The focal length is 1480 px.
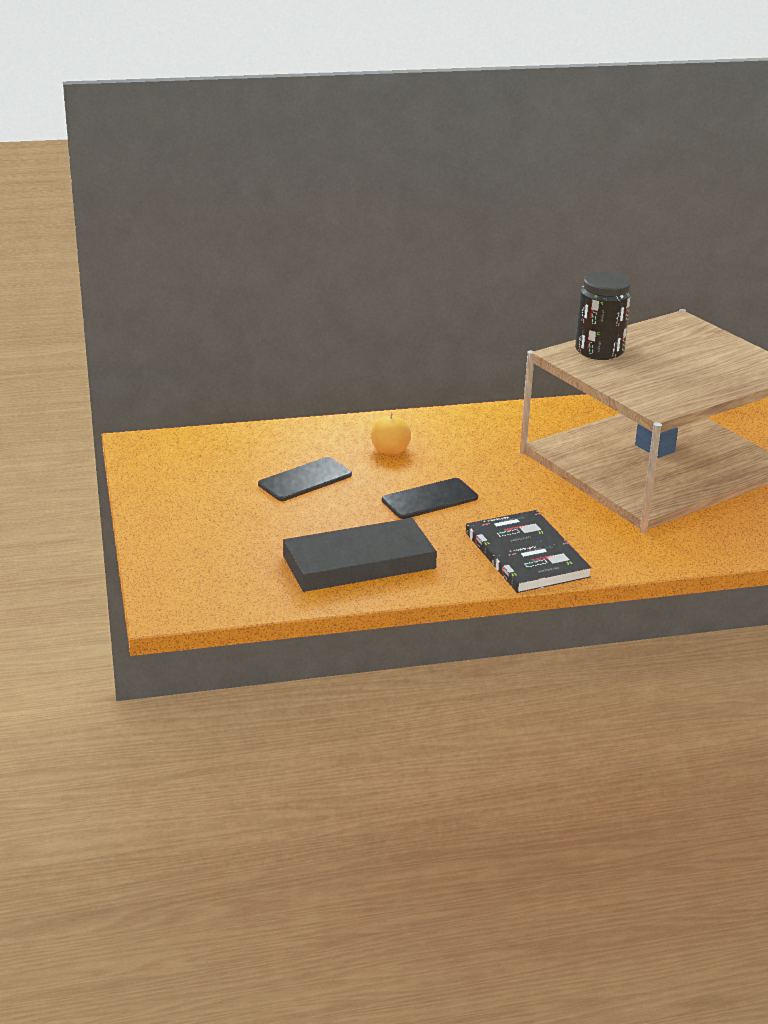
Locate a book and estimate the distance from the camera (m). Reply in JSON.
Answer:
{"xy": [528, 551], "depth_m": 2.193}

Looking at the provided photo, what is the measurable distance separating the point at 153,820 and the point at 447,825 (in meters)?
0.554

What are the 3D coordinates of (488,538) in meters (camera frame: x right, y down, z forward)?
(0.157, 0.040, 2.222)

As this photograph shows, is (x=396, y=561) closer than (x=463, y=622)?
Yes

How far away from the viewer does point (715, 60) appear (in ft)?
8.800

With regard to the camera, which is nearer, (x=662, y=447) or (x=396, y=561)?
(x=396, y=561)

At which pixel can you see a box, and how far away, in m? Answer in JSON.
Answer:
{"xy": [358, 554], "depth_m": 2.150}

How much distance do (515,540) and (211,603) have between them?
1.533 feet

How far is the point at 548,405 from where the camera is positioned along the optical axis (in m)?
2.648

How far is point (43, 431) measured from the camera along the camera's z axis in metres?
4.114

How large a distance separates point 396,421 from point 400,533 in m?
0.306

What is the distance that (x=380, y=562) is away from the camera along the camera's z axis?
2.137 metres

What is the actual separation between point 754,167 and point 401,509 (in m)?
1.052

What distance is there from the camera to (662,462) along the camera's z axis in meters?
2.441

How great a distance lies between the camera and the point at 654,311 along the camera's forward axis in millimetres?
2905

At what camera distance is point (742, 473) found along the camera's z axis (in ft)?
7.923

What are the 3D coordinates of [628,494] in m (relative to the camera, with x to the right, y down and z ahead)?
(0.387, -0.028, 2.347)

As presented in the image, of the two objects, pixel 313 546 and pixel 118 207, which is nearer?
pixel 313 546

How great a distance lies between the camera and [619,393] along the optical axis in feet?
7.465
